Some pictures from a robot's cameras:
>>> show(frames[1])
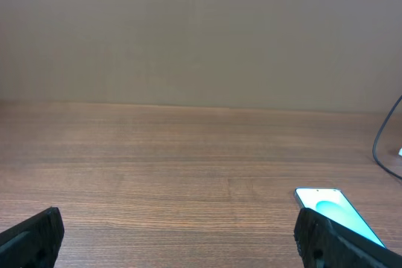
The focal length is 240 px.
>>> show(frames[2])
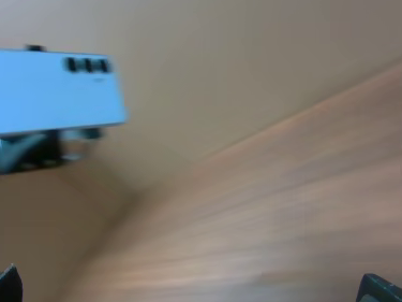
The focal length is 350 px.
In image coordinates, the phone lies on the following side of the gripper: left.
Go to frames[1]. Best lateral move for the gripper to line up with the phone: right.
